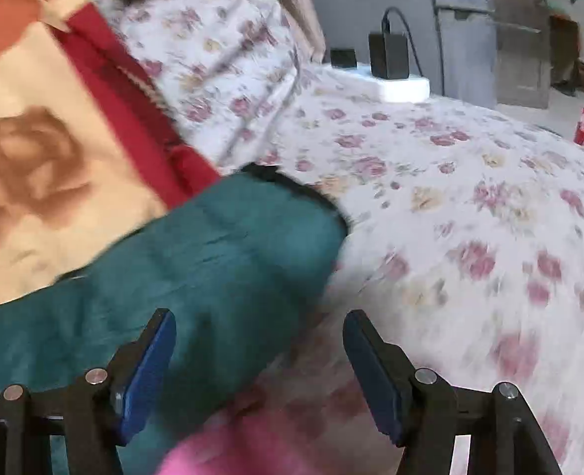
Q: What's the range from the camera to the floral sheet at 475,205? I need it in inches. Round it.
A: 9
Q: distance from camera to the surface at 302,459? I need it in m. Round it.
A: 0.13
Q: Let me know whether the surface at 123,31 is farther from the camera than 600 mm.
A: nope
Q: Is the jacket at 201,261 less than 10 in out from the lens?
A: yep
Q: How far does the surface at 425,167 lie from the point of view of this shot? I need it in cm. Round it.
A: 28
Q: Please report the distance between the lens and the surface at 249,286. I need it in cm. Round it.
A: 19
